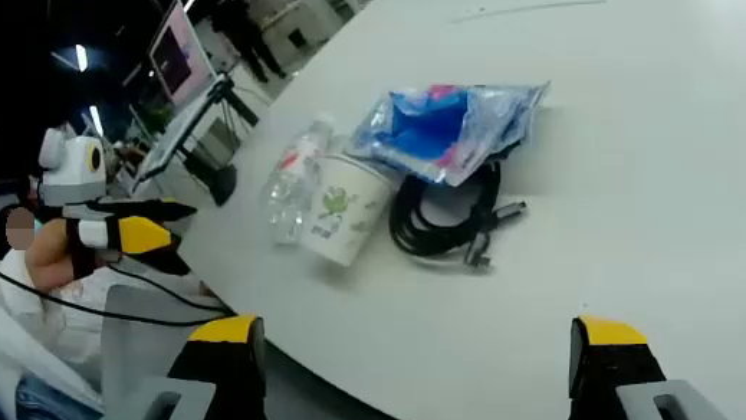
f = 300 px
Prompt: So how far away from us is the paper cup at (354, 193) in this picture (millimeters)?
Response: About 244 millimeters from the camera.

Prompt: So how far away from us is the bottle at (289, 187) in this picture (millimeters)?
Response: About 323 millimeters from the camera.

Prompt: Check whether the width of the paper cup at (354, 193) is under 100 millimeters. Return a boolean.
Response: True

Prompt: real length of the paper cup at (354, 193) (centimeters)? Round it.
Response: Maybe 8 centimeters.

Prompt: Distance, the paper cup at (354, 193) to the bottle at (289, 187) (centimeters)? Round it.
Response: About 12 centimeters, straight-line.

